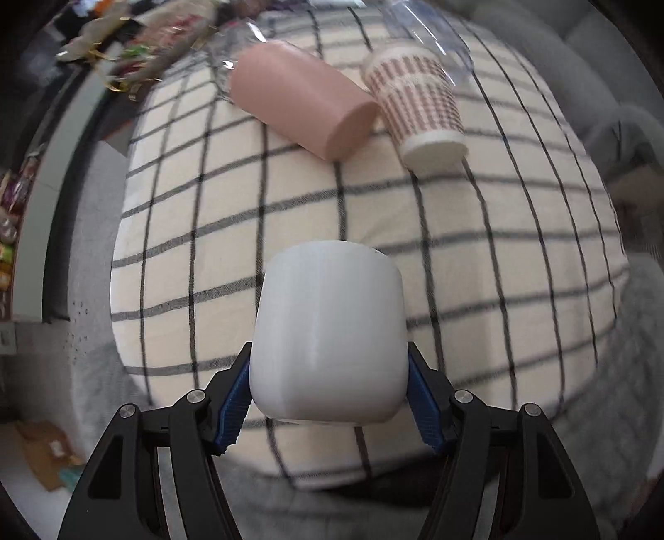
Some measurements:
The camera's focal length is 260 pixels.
Input: The point at [410, 289] further away than the point at [227, 436]? Reply YES or NO.
Output: YES.
Input: the depth at the point at [140, 385]? Round it. Write numbers in words.
Output: Eighteen centimetres.
Input: How far away does the point at [389, 156] sit from the point where this was shot? Round it. Write numbers in words.
Output: Eighteen centimetres.
Input: From the point at [389, 156], how far is the point at [220, 88]? Round it. Write numbers in words.
Output: Twenty-one centimetres.
Input: Camera distance of the point at [304, 182]? Round it. Write numbers in words.
Output: Eighteen centimetres.
